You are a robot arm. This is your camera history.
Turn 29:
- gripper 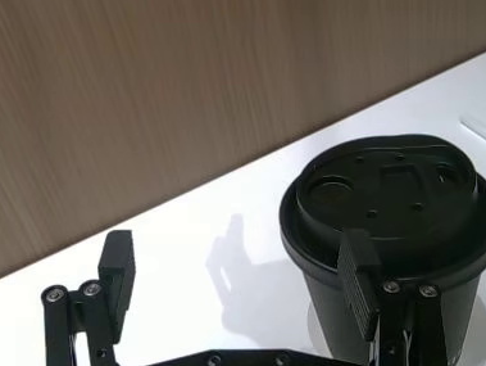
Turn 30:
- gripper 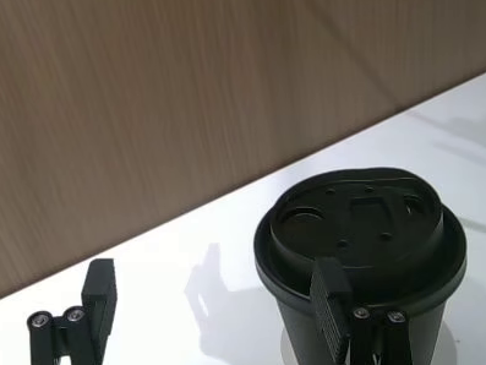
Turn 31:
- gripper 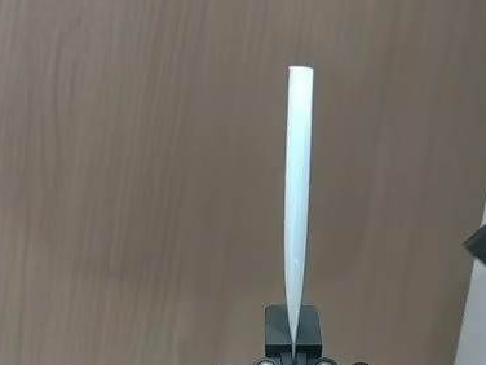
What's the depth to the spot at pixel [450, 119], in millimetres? 639 millimetres
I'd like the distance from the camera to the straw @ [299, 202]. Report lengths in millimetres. 160 millimetres
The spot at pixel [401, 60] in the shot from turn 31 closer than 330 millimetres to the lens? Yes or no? No
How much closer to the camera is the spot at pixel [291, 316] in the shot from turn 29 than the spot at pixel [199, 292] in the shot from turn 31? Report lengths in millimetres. 121 millimetres
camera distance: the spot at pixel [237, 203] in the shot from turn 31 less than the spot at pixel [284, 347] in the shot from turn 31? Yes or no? No
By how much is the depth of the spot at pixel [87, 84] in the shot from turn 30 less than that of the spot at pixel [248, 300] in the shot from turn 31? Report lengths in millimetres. 122 millimetres
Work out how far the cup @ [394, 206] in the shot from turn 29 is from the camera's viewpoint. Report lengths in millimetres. 196 millimetres
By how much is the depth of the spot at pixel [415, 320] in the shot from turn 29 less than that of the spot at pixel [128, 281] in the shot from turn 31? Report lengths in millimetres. 232 millimetres
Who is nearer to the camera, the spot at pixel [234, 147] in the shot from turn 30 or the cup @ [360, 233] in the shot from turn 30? The cup @ [360, 233] in the shot from turn 30
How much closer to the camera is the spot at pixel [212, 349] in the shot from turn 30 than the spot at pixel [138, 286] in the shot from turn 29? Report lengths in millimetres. 45 millimetres
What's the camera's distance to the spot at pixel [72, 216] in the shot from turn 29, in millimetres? 382 millimetres
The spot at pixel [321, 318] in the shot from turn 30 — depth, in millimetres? 167 millimetres
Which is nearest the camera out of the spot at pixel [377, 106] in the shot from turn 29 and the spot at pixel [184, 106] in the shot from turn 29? The spot at pixel [184, 106] in the shot from turn 29
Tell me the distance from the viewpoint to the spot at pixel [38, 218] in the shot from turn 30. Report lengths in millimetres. 356 millimetres
